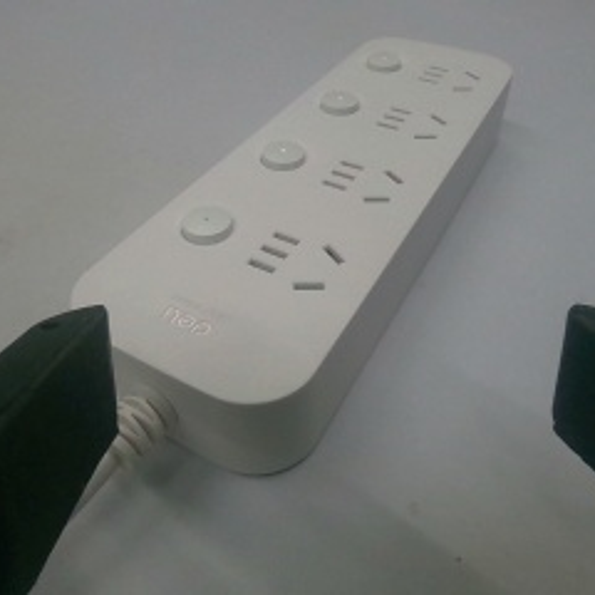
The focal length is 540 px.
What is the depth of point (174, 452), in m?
0.14
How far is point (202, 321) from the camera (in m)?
0.13
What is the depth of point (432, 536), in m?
0.12
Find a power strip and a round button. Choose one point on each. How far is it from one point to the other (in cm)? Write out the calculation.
Power strip: at (249, 291), depth ≈ 13.3 cm
Round button: at (207, 226), depth ≈ 14.8 cm
Gap across the image ≈ 2.2 cm
Depth gap = 14.8 - 13.3 = 1.5 cm
Straight-line distance = sqrt(gap across the image^2 + depth gap^2) = sqrt(2.2^2 + 1.5^2) = 2.7 cm
